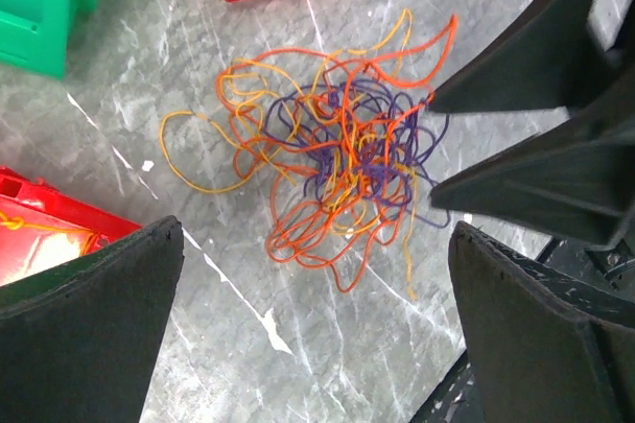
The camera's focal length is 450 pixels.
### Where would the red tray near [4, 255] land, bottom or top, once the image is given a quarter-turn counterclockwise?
Bottom

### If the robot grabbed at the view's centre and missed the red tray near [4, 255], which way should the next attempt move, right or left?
Left

